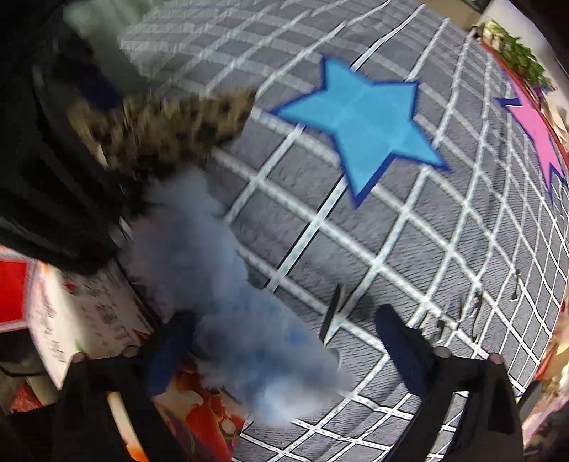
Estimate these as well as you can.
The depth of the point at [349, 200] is 0.145 m.
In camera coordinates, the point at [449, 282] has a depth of 0.138 m.
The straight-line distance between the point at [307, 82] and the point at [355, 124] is 0.058 m.
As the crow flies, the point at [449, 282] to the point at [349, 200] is 0.106 m.
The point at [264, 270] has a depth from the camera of 0.144 m.
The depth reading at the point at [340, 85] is 0.151 m.
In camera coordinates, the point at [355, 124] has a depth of 0.148 m.
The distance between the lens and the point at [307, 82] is 0.153 m.
